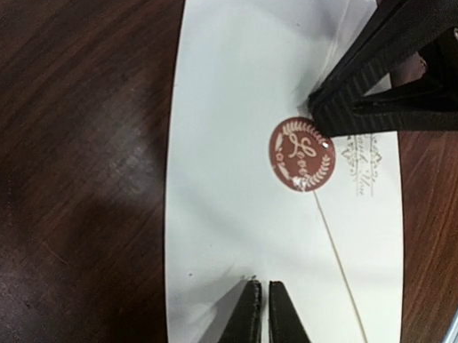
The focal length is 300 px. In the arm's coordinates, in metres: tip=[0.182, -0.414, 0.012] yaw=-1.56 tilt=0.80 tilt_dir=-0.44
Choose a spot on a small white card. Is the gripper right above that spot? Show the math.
Small white card: pixel (273, 201)
Spot straight below the gripper: (258, 290)
Gap right in the image ≈ 0.005 m
Gap up in the image ≈ 0.034 m
Image right, in the arm's axes = (cos(yaw), sin(yaw)) = (cos(-1.56), sin(-1.56)) = (0.011, -1.000)
Image up, in the arm's axes = (-sin(yaw), cos(yaw)) = (1.000, 0.011)
Move = gap right * image right + gap up * image up = 0.005 * (0.011, -1.000) + 0.034 * (1.000, 0.011) = (0.034, -0.005) m
New position = tip + move = (0.182, -0.414) + (0.034, -0.005) = (0.216, -0.419) m
Distance to move = sqrt(0.034^2 + (-0.005)^2) = 0.034 m
Lined up (within 0.02 m)? 0.034 >= 0.02, so no
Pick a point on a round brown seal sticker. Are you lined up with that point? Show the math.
Round brown seal sticker: pixel (302, 155)
Spot straight below the gripper: (258, 290)
Gap right in the image ≈ 0.019 m
Gap up in the image ≈ 0.052 m
Image right, in the arm's axes = (cos(yaw), sin(yaw)) = (cos(-1.56), sin(-1.56)) = (0.011, -1.000)
Image up, in the arm's axes = (-sin(yaw), cos(yaw)) = (1.000, 0.011)
Move = gap right * image right + gap up * image up = 0.019 * (0.011, -1.000) + 0.052 * (1.000, 0.011) = (0.052, -0.018) m
New position = tip + move = (0.182, -0.414) + (0.052, -0.018) = (0.234, -0.432) m
Distance to move = sqrt(0.052^2 + (-0.018)^2) = 0.055 m
Lined up (within 0.02 m)? 0.055 >= 0.02, so no
